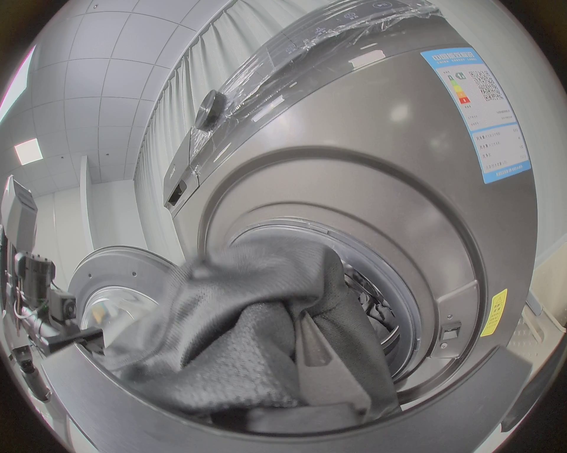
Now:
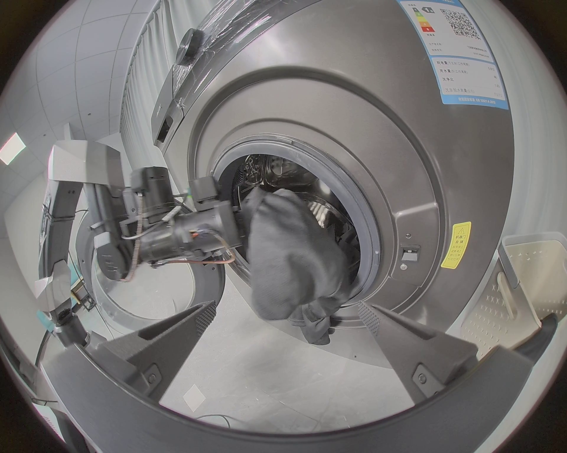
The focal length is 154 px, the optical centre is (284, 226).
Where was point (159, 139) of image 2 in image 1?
[171, 202]
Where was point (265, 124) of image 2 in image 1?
[292, 207]
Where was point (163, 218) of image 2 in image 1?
moved
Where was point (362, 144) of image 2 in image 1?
[404, 232]
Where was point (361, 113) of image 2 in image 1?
[403, 199]
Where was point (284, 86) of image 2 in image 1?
[316, 168]
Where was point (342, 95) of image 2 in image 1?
[383, 180]
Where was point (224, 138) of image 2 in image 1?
[242, 216]
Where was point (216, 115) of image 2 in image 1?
[235, 190]
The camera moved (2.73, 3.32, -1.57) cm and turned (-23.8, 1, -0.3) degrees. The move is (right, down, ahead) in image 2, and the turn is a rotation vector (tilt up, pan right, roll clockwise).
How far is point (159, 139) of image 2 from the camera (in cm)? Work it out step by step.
Same point in image 1: (171, 202)
Lens distortion: too large to triangulate
Depth by eye ~ 28.0 cm
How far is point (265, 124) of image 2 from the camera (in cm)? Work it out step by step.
Same point in image 1: (292, 207)
Lens distortion: too large to triangulate
Depth by eye ~ 15.4 cm
